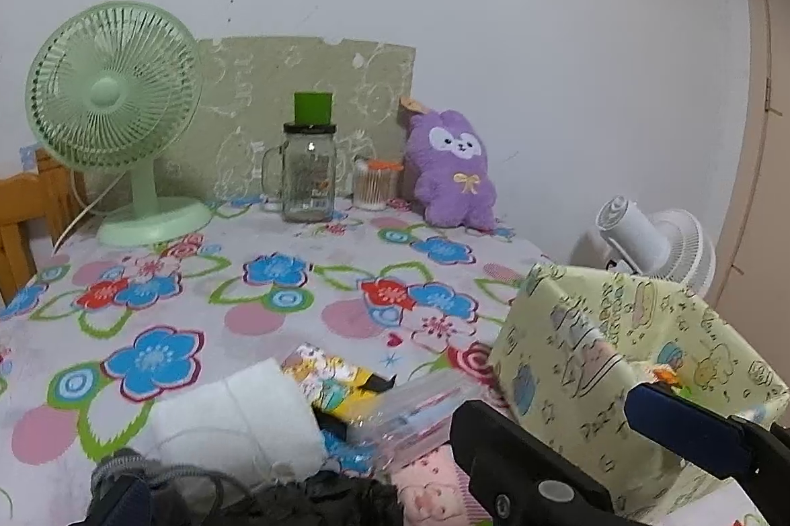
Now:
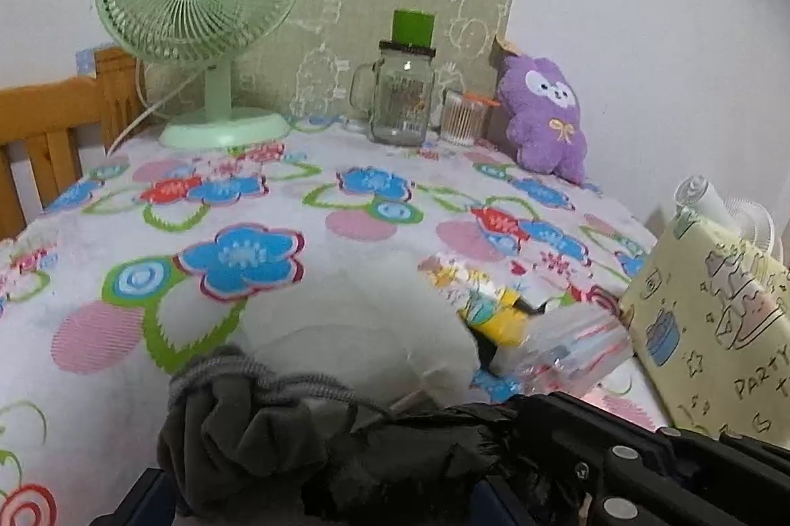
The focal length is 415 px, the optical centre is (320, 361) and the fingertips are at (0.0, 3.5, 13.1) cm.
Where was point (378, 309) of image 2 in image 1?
[242, 411]
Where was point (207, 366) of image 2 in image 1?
[111, 464]
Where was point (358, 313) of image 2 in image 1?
[226, 416]
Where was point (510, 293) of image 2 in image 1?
[363, 373]
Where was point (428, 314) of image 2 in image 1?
[280, 412]
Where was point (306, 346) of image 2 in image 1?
[187, 443]
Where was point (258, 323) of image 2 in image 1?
[157, 423]
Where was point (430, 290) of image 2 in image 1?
[288, 387]
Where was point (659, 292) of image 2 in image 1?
[518, 347]
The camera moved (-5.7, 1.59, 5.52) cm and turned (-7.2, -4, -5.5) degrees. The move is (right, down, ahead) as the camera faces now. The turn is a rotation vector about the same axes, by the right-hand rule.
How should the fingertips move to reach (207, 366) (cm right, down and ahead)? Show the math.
Same point in image 1: (111, 464)
Lens distortion: too large to triangulate
Estimated depth ~ 14.0 cm
Right of the camera = (x - centre x) * depth / focal length = (207 - 320) * 14.0 / 415 = -3.8 cm
Down from the camera = (y - centre y) * depth / focal length = (366 - 361) * 14.0 / 415 = 0.2 cm
Offset = (right, down, depth) - fingertips = (-3.8, 0.2, 14.0) - (0.0, 3.5, 13.1) = (-3.8, -3.3, 0.9) cm
Between the fingers? no
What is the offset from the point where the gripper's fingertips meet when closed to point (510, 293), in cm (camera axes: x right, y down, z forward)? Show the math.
Same point in image 1: (363, 373)
Lens distortion: too large to triangulate
Estimated depth ~ 21.0 cm
Right of the camera ~ 10.5 cm
Down from the camera ~ -3.8 cm
Offset = (right, down, depth) - fingertips = (10.5, -3.8, 21.0) - (0.0, 3.5, 13.1) = (10.5, -7.3, 7.9) cm
Between the fingers? no
